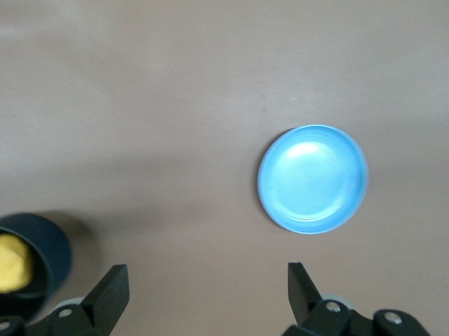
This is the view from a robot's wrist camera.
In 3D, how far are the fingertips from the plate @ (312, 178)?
37.3 centimetres.
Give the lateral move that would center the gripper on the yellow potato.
Left 31.5 centimetres.
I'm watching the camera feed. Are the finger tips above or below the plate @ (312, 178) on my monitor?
Below.
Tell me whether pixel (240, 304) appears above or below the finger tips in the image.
Below.
